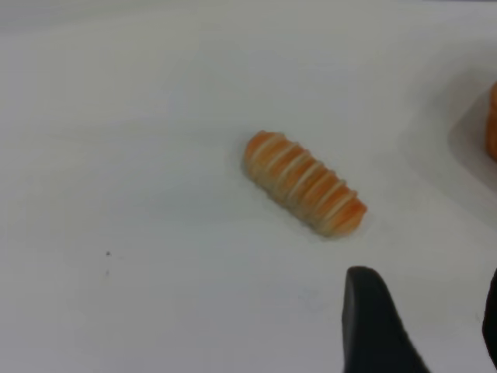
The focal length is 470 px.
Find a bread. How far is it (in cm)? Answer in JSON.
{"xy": [280, 166], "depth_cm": 49.8}
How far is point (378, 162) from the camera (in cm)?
55.7
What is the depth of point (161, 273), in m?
0.471
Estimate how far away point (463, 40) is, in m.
0.659
